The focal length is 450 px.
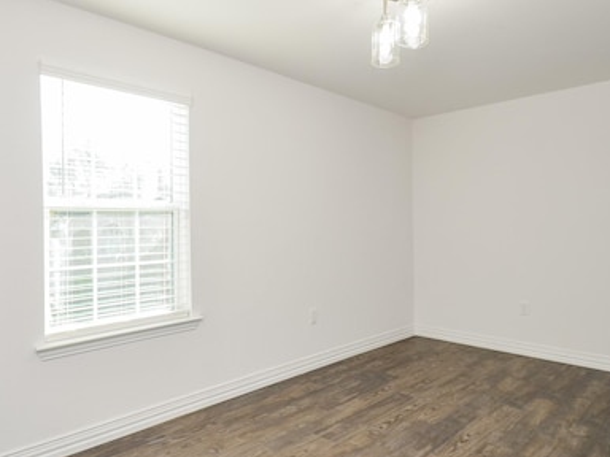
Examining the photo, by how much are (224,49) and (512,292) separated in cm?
347

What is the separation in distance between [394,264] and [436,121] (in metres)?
1.63

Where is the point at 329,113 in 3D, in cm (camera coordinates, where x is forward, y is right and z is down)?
(411, 23, -106)

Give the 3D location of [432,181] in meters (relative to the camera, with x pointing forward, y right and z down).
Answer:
(4.99, 1.41, -0.52)

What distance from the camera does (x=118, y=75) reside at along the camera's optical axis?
2.67 m

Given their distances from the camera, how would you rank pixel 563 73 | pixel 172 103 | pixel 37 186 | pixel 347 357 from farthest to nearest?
pixel 347 357 → pixel 563 73 → pixel 172 103 → pixel 37 186

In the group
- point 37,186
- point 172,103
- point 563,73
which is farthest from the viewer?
point 563,73

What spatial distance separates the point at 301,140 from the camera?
383 centimetres

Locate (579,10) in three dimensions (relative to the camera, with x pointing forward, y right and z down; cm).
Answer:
(249, 154, -123)

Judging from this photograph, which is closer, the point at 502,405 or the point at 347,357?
the point at 502,405

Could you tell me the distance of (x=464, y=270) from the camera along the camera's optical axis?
15.8 feet

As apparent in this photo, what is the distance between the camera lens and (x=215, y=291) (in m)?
3.24

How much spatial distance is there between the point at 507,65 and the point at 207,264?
2.68 metres

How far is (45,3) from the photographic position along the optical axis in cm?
239

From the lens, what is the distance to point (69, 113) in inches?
98.7

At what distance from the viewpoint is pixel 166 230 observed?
2983mm

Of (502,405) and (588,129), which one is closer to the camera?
(502,405)

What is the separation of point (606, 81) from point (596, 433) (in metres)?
2.81

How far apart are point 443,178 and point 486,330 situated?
1632mm

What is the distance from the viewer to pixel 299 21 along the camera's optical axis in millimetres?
2651

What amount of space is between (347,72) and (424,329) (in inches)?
118

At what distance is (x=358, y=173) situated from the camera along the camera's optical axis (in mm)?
4434

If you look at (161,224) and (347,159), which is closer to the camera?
(161,224)
